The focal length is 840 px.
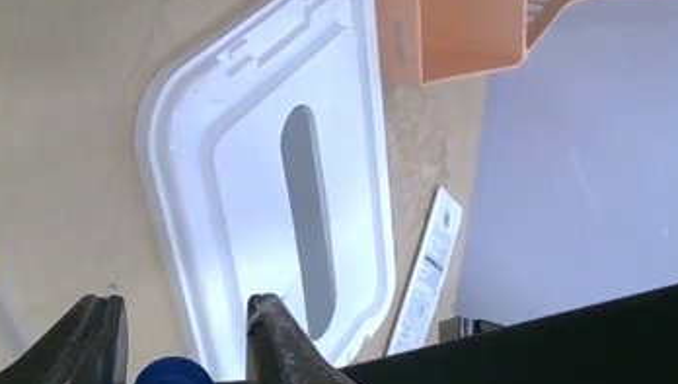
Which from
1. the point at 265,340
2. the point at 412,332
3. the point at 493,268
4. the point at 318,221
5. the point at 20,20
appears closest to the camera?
the point at 265,340

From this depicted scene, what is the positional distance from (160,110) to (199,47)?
4.3 cm

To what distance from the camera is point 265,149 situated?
45.7 centimetres

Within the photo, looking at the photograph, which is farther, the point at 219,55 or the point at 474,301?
the point at 474,301

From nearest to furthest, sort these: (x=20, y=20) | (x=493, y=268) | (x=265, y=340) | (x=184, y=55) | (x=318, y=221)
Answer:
(x=265, y=340), (x=20, y=20), (x=184, y=55), (x=318, y=221), (x=493, y=268)

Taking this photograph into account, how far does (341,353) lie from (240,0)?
0.902ft

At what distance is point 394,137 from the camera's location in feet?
2.101

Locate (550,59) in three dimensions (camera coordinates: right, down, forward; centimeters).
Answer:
(19.1, -12.3, 79.9)

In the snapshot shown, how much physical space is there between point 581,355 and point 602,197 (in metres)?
0.667

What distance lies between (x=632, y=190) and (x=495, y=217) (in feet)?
0.417

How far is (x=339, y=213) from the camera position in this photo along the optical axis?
549 millimetres

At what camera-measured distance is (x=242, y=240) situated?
456 mm

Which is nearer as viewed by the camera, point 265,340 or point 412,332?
point 265,340

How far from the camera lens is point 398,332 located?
0.727 m

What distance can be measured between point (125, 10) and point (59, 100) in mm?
53

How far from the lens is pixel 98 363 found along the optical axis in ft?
0.349

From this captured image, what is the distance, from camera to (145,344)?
41.9 cm

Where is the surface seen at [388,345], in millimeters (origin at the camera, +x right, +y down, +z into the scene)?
(39, 128, 712)

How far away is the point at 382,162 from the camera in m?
0.588

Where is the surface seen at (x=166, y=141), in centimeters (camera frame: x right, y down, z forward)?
(-8.1, -2.4, 38.2)

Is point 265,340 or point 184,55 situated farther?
point 184,55

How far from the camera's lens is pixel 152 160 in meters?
0.382

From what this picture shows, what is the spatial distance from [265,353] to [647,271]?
0.741m
